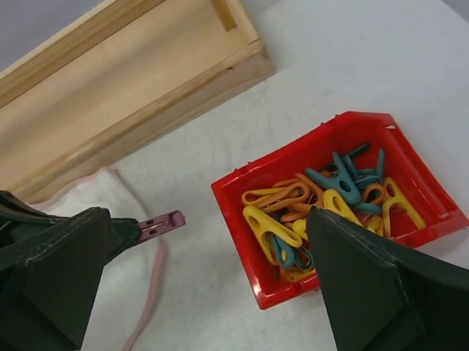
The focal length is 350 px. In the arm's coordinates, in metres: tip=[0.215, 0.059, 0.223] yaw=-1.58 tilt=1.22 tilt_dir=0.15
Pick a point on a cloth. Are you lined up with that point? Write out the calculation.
Cloth: at (126, 297)
Going straight down, the gripper lands at: (278, 247)
Gap right in the picture ≈ -0.196 m
Gap up in the picture ≈ -0.047 m
Picture right, in the arm's axes = (cos(yaw), sin(yaw)) = (cos(-1.58), sin(-1.58)) = (-0.009, -1.000)
Picture up, in the arm's axes = (-sin(yaw), cos(yaw)) = (1.000, -0.009)
Move = gap right * picture right + gap up * picture up = -0.196 * (-0.009, -1.000) + (-0.047) * (1.000, -0.009) = (-0.045, 0.196) m
New position = tip + move = (0.215, 0.059) + (-0.045, 0.196) = (0.170, 0.255) m
Distance to move = sqrt((-0.045)^2 + 0.196^2) = 0.201 m
Lined up (within 0.02 m)? 0.201 >= 0.02, so no
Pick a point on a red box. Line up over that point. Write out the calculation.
Red box: at (340, 134)
Going straight down, the gripper lands at: (278, 247)
Gap right in the picture ≈ 0.060 m
Gap up in the picture ≈ 0.096 m
Picture right, in the arm's axes = (cos(yaw), sin(yaw)) = (cos(-1.58), sin(-1.58)) = (-0.009, -1.000)
Picture up, in the arm's axes = (-sin(yaw), cos(yaw)) = (1.000, -0.009)
Move = gap right * picture right + gap up * picture up = 0.060 * (-0.009, -1.000) + 0.096 * (1.000, -0.009) = (0.095, -0.061) m
New position = tip + move = (0.215, 0.059) + (0.095, -0.061) = (0.310, -0.002) m
Distance to move = sqrt(0.095^2 + (-0.061)^2) = 0.113 m
Lined up to begin with (within 0.02 m)? 0.113 >= 0.02, so no
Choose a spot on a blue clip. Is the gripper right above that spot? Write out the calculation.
Blue clip: at (342, 182)
Going straight down, the gripper lands at: (278, 247)
Gap right in the picture ≈ 0.058 m
Gap up in the picture ≈ 0.055 m
Picture right, in the arm's axes = (cos(yaw), sin(yaw)) = (cos(-1.58), sin(-1.58)) = (-0.009, -1.000)
Picture up, in the arm's axes = (-sin(yaw), cos(yaw)) = (1.000, -0.009)
Move = gap right * picture right + gap up * picture up = 0.058 * (-0.009, -1.000) + 0.055 * (1.000, -0.009) = (0.054, -0.058) m
New position = tip + move = (0.215, 0.059) + (0.054, -0.058) = (0.269, 0.001) m
Distance to move = sqrt(0.054^2 + (-0.058)^2) = 0.079 m
Lined up (within 0.02 m)? 0.079 >= 0.02, so no
